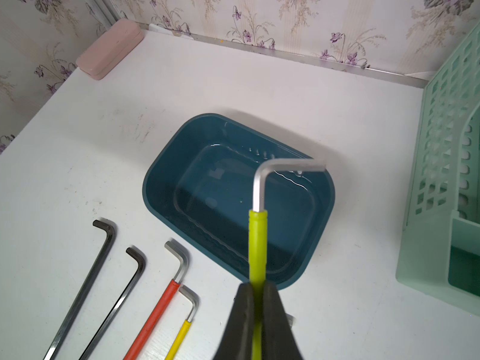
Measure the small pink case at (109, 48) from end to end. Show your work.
Real size ≈ 16.7 cm
Endpoints: (85, 72), (136, 23)
Apparent size = √((136 − 85)² + (72 − 23)²) = 71 px
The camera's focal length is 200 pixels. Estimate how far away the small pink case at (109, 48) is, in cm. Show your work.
Depth = focal length × real size ÷ apparent size = 200 × 16.7 ÷ 71 = 47.0 cm
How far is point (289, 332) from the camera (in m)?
0.07
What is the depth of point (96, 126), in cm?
42.9
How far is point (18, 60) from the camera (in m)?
0.47
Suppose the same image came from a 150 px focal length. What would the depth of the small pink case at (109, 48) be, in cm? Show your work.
Depth = focal length × real size ÷ apparent size = 150 × 16.7 ÷ 71 = 35.3 cm
